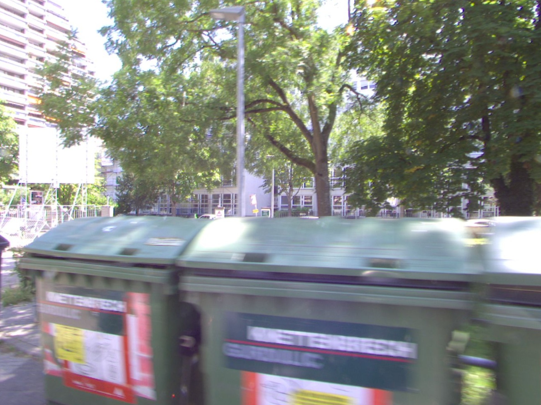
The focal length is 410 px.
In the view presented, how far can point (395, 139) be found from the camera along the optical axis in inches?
664

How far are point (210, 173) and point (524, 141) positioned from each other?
12.8 m

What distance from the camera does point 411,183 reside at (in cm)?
1533

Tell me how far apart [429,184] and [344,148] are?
6707 mm

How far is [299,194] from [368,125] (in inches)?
1473

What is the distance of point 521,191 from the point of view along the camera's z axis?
14918 mm

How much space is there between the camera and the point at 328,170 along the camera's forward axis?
13.0 meters

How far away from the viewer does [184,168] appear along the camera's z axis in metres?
19.0

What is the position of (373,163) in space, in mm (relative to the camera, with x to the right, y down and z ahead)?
(4144, -1523, 16723)

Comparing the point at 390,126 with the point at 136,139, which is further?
the point at 390,126

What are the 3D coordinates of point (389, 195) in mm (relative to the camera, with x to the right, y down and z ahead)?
(4618, -262, 16071)

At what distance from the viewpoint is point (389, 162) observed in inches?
618

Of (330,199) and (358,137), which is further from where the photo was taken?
(358,137)

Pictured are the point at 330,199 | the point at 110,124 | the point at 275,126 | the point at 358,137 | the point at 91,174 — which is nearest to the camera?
the point at 110,124

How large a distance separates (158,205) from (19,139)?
30567 mm

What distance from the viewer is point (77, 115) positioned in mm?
9070

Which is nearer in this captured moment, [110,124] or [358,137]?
[110,124]

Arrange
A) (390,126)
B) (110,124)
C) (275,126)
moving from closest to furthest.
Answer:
(110,124)
(275,126)
(390,126)

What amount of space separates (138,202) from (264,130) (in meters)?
36.9

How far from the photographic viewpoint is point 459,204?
14309mm

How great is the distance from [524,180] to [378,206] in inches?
199

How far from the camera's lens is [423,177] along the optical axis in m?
14.7

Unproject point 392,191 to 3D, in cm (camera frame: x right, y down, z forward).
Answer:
(475, -42, 1612)
